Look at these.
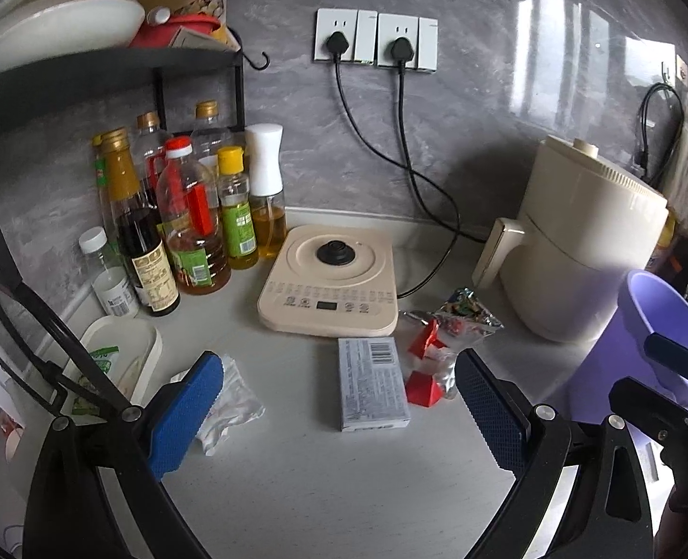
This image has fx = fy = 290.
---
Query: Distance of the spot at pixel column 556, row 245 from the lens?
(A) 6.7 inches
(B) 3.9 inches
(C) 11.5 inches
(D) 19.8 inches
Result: C
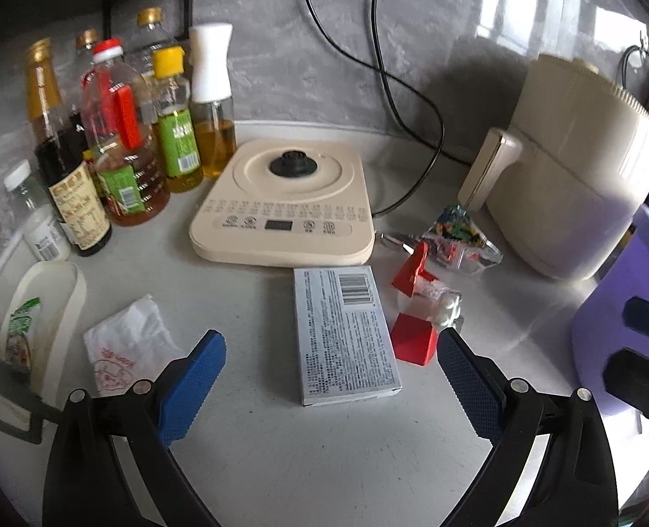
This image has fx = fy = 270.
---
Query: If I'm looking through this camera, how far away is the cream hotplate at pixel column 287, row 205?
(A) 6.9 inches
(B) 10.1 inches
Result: B
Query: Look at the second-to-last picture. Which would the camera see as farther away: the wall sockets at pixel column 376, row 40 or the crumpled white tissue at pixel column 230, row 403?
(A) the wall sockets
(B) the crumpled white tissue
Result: A
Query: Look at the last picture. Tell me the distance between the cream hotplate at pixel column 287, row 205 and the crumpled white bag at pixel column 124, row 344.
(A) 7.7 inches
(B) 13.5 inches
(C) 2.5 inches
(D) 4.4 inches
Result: A
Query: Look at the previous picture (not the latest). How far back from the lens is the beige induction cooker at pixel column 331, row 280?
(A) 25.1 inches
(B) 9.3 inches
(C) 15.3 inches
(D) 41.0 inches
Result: C
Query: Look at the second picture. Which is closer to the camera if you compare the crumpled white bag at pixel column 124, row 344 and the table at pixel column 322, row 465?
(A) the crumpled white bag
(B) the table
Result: B
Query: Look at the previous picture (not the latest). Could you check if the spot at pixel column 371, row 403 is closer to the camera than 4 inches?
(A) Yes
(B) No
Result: B
